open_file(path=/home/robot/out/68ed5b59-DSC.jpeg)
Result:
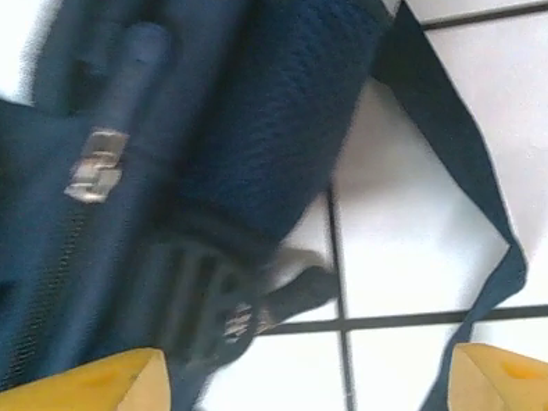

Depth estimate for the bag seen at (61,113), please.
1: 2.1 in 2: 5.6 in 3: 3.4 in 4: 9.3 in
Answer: 2
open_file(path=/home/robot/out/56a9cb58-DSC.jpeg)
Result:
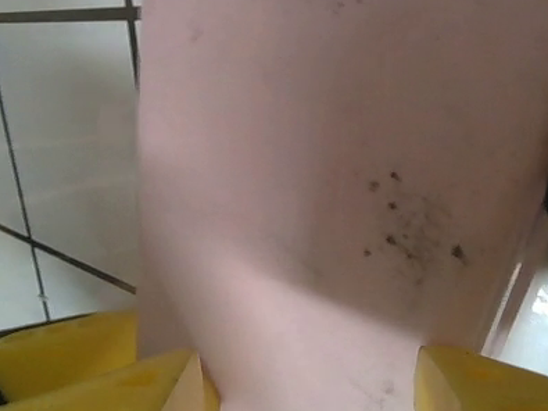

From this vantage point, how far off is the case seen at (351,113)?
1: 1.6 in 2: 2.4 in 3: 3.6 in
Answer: 3
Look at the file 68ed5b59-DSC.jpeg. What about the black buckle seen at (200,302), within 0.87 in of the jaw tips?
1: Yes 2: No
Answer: 2
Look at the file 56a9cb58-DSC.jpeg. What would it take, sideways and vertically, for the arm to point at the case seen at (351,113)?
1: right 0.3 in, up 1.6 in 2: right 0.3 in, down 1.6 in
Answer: 1
